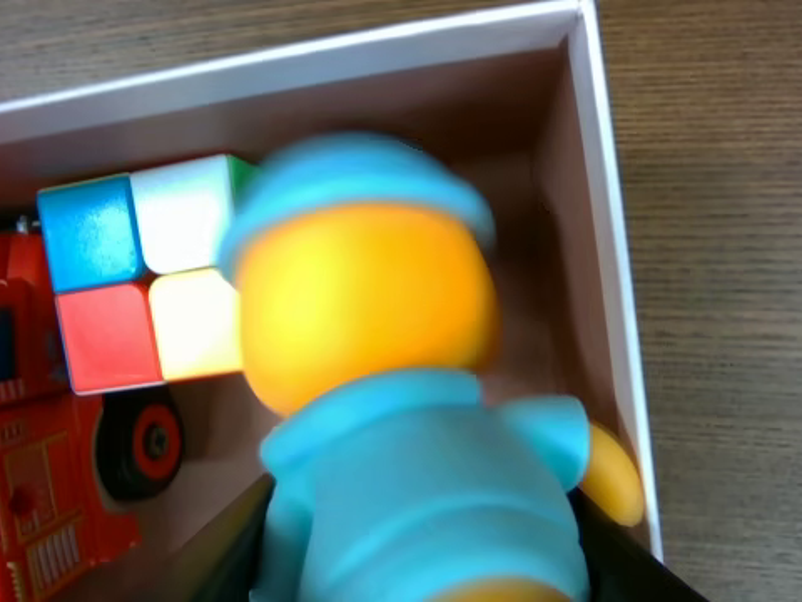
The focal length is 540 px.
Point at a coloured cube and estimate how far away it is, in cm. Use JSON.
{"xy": [182, 191], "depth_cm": 12.2}
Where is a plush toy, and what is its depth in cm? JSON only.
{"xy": [420, 509], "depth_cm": 6.3}
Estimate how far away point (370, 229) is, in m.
0.096
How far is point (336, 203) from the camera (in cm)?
9.8
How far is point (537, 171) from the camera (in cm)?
14.9
